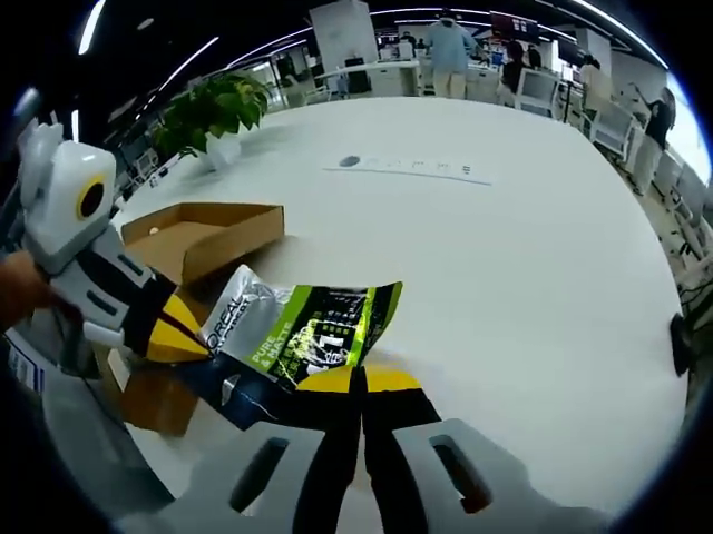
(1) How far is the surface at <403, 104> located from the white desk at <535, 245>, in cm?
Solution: Best guess: 66.0 cm.
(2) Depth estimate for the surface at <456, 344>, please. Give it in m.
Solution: That's 0.181 m.
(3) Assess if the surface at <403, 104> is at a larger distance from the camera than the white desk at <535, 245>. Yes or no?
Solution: yes
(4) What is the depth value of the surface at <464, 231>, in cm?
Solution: Approximately 25.7 cm.
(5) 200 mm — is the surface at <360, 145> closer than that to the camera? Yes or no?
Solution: no
